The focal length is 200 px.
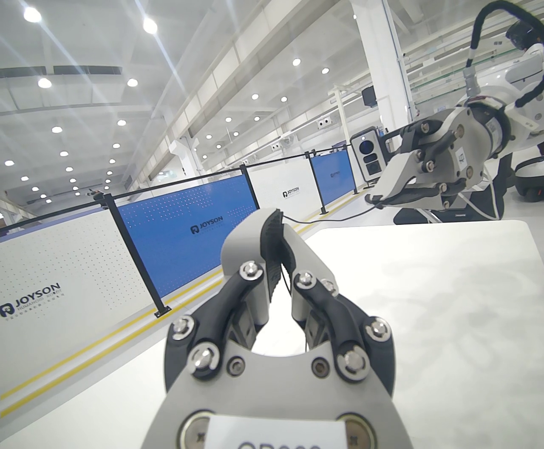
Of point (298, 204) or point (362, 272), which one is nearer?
point (362, 272)

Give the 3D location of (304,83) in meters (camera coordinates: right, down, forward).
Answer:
(0.741, -3.841, 5.408)

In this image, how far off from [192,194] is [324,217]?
7.242 ft

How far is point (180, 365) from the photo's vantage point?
0.063 m

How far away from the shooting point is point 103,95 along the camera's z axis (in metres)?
4.074

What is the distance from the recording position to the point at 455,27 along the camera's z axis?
12.115ft

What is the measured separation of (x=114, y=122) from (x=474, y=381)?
6.756 meters

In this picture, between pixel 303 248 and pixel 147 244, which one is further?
pixel 147 244

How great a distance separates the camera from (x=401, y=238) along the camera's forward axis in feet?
1.805

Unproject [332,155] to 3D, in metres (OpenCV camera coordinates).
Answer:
(1.079, -1.351, 3.934)

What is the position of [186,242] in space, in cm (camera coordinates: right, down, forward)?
(-92.5, 18.5, 207.0)

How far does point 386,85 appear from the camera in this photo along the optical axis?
398.5 centimetres

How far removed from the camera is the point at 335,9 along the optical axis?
401.1 centimetres

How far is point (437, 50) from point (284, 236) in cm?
678.1

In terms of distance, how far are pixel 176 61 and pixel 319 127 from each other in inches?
152.51

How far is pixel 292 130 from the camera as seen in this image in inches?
237.95

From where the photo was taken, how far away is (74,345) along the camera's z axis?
4.948 ft

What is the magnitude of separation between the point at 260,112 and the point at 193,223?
16.912 feet

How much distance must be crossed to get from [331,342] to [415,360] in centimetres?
25.6

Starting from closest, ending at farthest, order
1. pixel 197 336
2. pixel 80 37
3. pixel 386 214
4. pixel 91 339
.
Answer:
1. pixel 197 336
2. pixel 91 339
3. pixel 386 214
4. pixel 80 37

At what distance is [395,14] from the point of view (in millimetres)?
3954

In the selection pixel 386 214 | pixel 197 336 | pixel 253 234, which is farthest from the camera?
pixel 386 214

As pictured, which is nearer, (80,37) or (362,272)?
(362,272)
